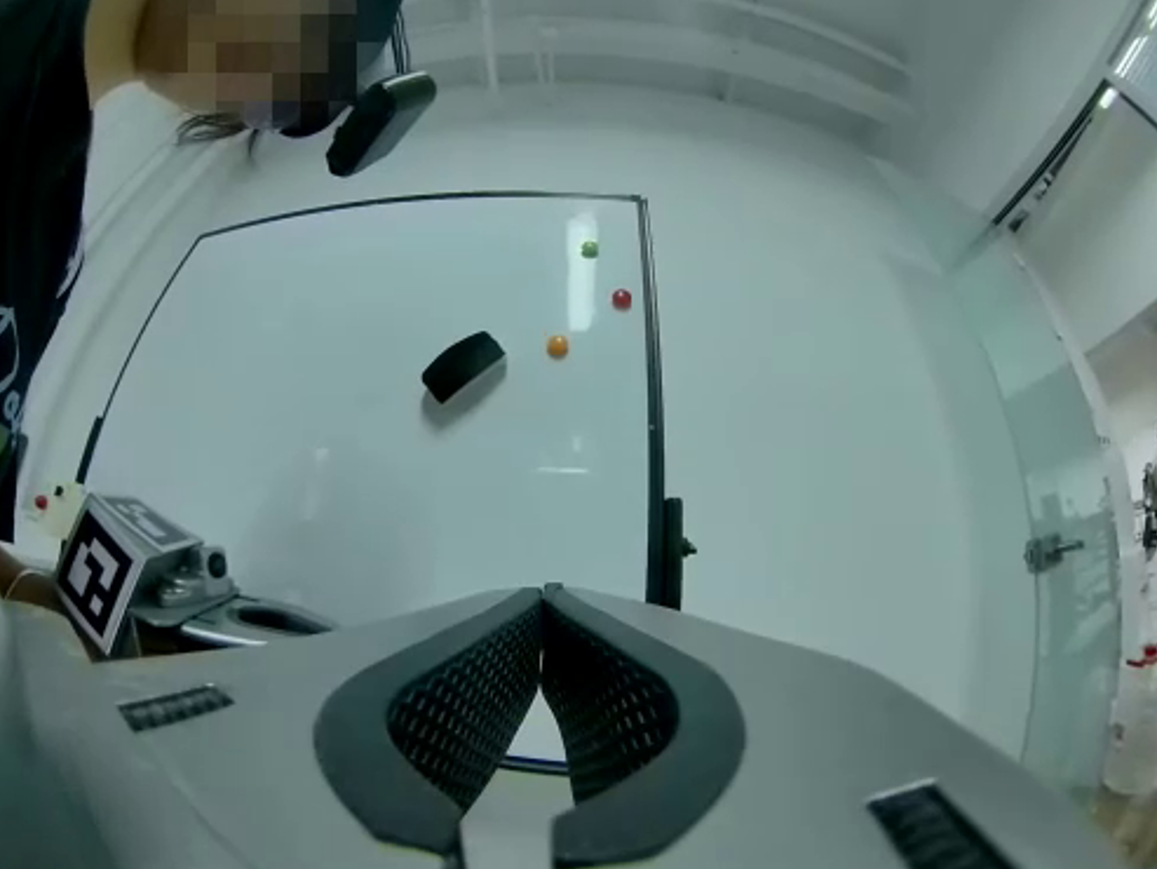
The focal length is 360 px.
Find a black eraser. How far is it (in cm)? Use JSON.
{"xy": [465, 367], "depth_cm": 43.2}
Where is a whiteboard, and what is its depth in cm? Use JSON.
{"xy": [339, 470], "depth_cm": 42.3}
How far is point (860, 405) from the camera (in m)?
0.807
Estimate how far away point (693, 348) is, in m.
0.863
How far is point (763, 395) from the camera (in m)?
0.817
